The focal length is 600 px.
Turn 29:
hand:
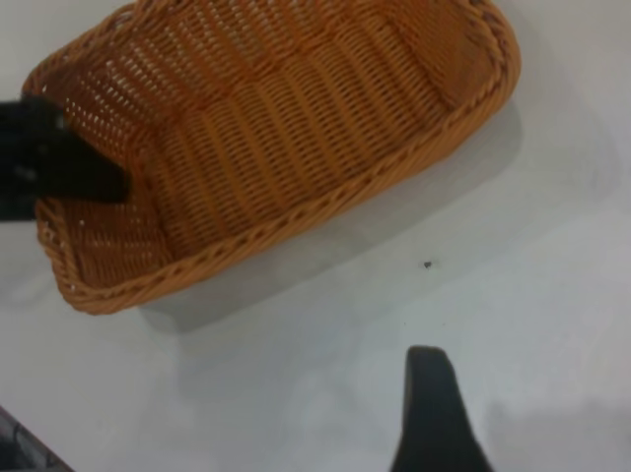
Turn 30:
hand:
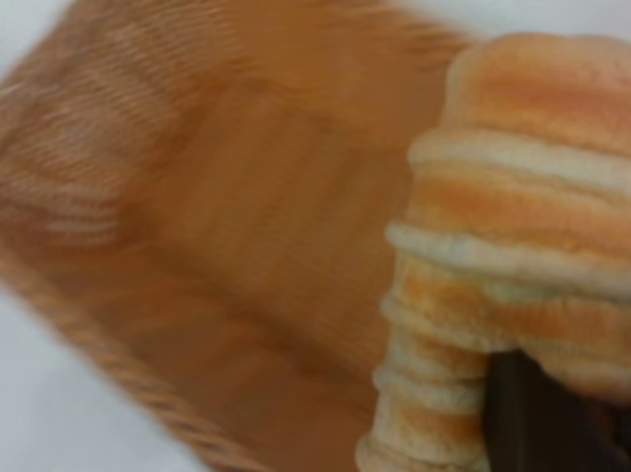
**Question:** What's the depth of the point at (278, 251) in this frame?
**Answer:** roughly 32.1 cm

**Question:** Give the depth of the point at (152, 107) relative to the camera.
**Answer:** roughly 33.9 cm

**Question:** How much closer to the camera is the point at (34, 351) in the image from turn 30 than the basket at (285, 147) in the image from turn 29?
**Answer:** 7.6 cm

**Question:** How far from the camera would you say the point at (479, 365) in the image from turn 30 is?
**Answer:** roughly 9.7 cm

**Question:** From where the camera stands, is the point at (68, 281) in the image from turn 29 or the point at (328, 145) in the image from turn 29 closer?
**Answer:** the point at (68, 281) in the image from turn 29

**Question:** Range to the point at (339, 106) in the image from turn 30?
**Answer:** roughly 32.4 cm

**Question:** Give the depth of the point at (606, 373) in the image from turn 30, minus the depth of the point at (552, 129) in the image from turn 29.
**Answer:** -29.2 cm

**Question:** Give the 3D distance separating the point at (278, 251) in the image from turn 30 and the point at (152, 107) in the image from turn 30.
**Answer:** roughly 11.0 cm

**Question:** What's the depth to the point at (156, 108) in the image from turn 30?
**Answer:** roughly 34.1 cm

